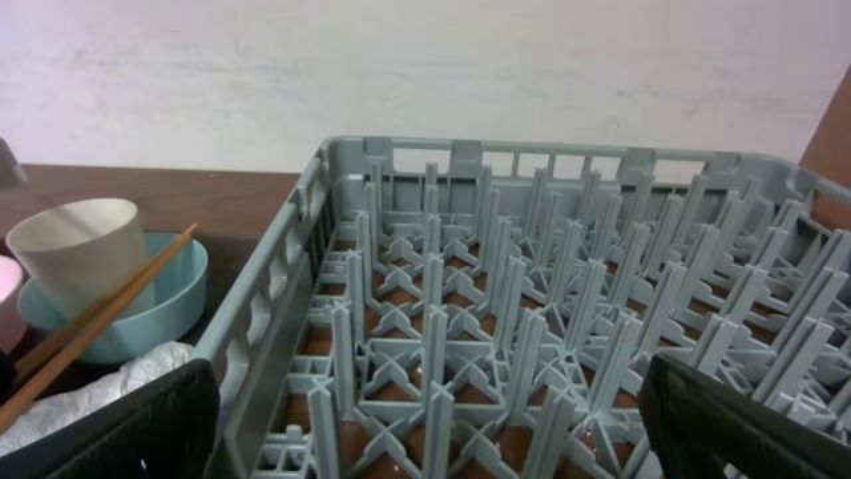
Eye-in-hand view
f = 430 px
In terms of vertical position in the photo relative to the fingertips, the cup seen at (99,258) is further up.
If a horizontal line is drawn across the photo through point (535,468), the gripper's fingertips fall above it.
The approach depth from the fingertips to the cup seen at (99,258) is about 175 millimetres.
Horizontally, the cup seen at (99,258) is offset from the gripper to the left.
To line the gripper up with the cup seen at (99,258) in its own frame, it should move 212 millimetres left and 57 millimetres down.
